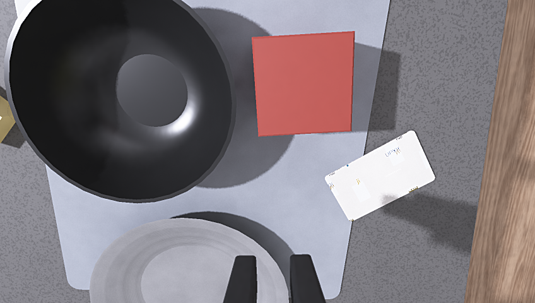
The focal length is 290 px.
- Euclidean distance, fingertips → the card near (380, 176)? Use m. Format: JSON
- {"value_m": 0.166}
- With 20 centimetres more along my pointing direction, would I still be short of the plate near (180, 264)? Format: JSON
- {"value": false}
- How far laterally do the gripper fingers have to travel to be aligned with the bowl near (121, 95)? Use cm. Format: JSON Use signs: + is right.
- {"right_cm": -12.0}
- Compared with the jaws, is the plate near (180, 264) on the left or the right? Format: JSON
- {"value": "left"}
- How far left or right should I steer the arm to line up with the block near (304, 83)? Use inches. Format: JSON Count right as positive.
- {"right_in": 0.8}
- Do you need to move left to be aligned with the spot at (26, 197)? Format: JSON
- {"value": true}
